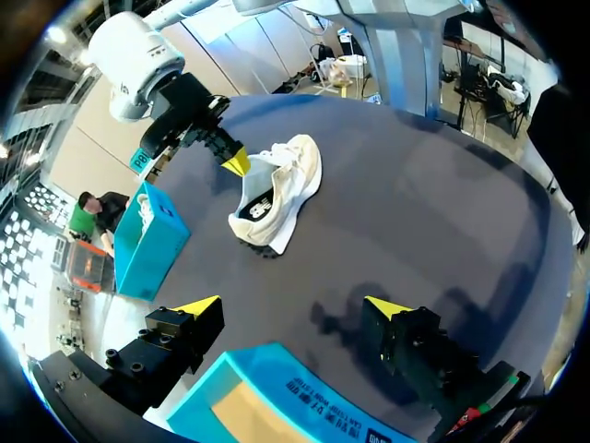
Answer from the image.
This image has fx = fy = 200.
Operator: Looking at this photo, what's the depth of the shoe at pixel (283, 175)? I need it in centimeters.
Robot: Maybe 33.5 cm.
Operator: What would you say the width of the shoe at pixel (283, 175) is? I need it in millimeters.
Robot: It measures about 133 mm.
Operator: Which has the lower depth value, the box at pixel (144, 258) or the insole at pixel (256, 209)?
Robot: It's the insole.
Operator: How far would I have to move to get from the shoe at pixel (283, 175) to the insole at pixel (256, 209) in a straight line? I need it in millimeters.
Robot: Somewhere around 81 mm.
